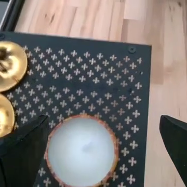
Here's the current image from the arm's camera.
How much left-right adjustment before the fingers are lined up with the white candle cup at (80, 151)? 0.8 inches to the left
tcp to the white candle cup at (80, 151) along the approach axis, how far ~0.7 inches
